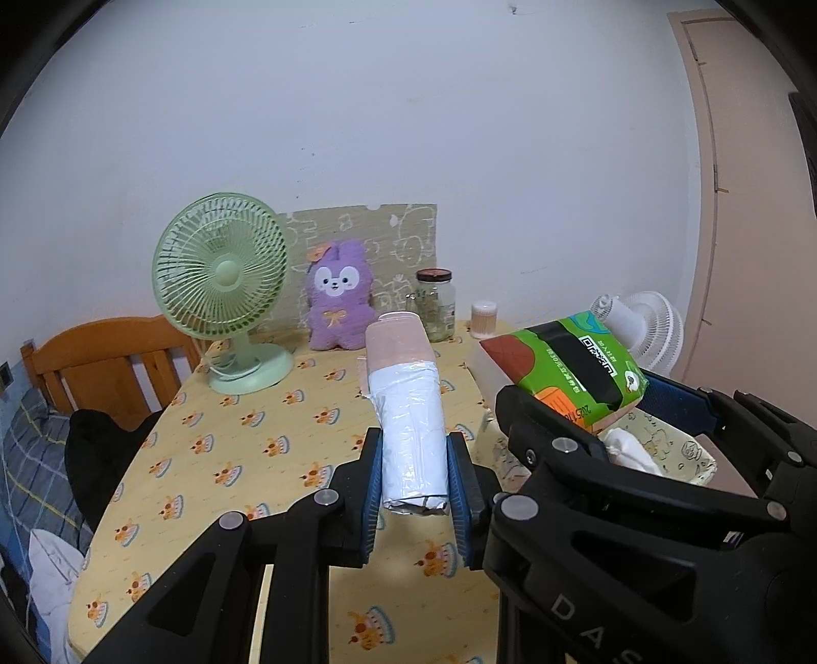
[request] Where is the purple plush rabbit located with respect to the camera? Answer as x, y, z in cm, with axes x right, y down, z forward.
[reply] (-14.3, -15.5, 58.8)
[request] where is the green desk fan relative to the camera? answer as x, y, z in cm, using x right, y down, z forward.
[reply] (-25.7, -13.1, 34.9)
